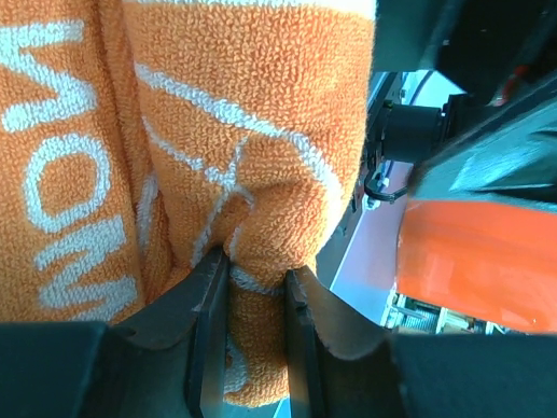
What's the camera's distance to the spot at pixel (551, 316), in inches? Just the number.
29.6

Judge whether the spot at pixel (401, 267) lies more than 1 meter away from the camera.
No

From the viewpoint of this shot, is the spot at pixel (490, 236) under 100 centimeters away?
Yes

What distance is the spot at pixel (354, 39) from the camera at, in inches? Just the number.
4.5

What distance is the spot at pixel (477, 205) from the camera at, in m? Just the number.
0.723

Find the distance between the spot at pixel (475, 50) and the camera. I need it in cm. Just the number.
19.2

